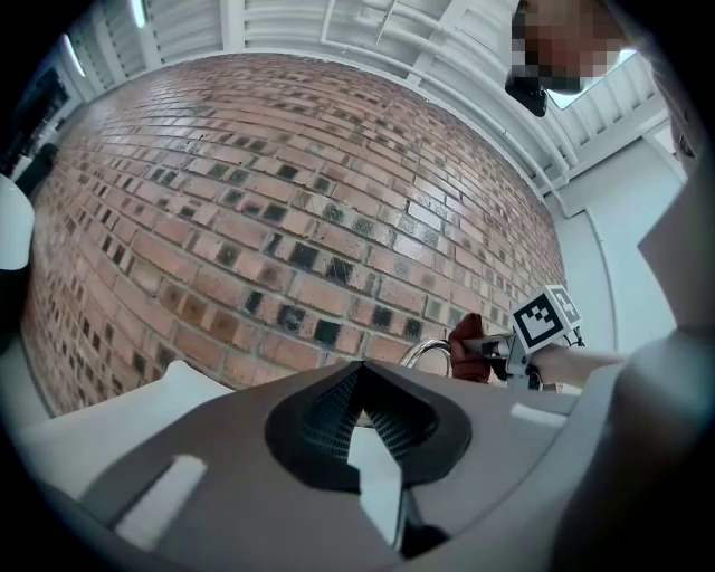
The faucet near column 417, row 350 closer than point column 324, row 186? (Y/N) Y
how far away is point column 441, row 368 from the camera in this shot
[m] 0.360 metres
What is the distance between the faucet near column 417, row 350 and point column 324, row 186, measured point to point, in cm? 40.1 centimetres
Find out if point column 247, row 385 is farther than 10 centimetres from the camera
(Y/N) Y
